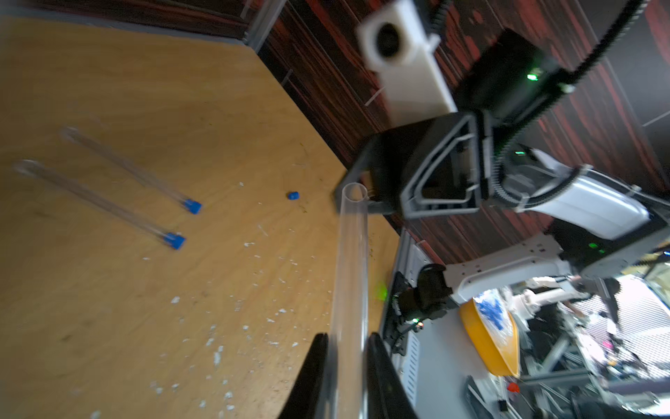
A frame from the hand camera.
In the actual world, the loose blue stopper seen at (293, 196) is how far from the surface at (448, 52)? 19.2 in.
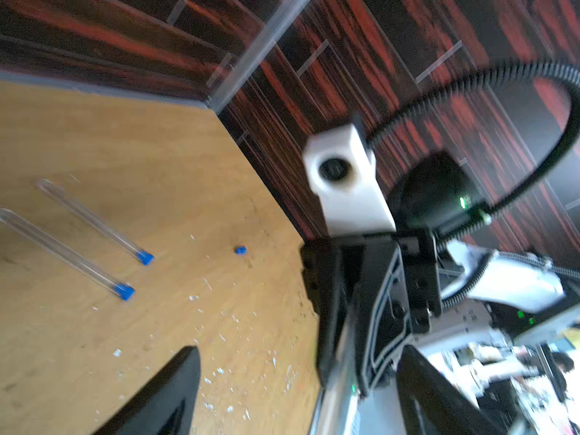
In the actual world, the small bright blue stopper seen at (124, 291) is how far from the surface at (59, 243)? 3.6 in.
